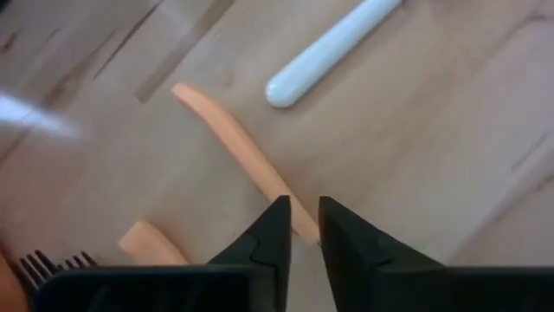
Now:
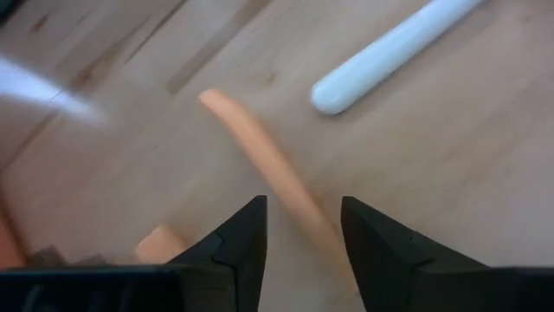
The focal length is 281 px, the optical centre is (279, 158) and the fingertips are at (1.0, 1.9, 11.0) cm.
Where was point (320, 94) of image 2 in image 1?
[273, 91]
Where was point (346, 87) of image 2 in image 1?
[294, 83]
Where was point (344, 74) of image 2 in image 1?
[292, 71]
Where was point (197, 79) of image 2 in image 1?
[165, 84]
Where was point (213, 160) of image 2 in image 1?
[187, 155]
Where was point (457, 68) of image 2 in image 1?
[385, 59]
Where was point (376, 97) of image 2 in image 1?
[320, 90]
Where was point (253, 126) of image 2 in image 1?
[225, 118]
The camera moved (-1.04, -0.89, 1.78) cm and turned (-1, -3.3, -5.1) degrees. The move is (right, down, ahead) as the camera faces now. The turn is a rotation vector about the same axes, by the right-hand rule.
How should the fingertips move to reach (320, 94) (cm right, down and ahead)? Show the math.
In image 1: (273, 91)
Lens distortion: small
Corrected for the turn = (273, 91) rotated by (1, 3.3, 5.1) degrees = (295, 86)
Shift in x = 295 - 320 = -25 px
Pixels from centre = 295 - 279 = 16 px
Depth = (focal length * move right - pixels from centre * move ahead) / shift = (281 * (-1.04) - 16 * 1.78) / (-25) = (-292.24 - 28.48) / (-25) = -320.72 / (-25) = 12.8 cm
Right of the camera = (x - centre x) * depth / focal length = (320 - 279) * 12.8 / 281 = 1.9 cm
Down from the camera = (y - centre y) * depth / focal length = (94 - 158) * 12.8 / 281 = -2.9 cm
From the fingertips = (right, down, depth) - fingertips = (1.9, -2.9, 12.8) - (1.0, 1.9, 11.0) = (0.9, -4.8, 1.8) cm
Between the fingers? no
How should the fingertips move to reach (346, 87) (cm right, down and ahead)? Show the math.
In image 1: (294, 83)
Lens distortion: small
Corrected for the turn = (294, 83) rotated by (1, 3.3, 5.1) degrees = (317, 80)
Shift in x = 317 - 346 = -29 px
Pixels from centre = 317 - 279 = 38 px
Depth = (focal length * move right - pixels from centre * move ahead) / shift = (281 * (-1.04) - 38 * 1.78) / (-29) = (-292.24 - 67.64) / (-29) = -359.88 / (-29) = 12.4 cm
Right of the camera = (x - centre x) * depth / focal length = (346 - 279) * 12.4 / 281 = 3.0 cm
Down from the camera = (y - centre y) * depth / focal length = (87 - 158) * 12.4 / 281 = -3.1 cm
From the fingertips = (right, down, depth) - fingertips = (3.0, -3.1, 12.4) - (1.0, 1.9, 11.0) = (2.0, -5.0, 1.4) cm
Between the fingers? no
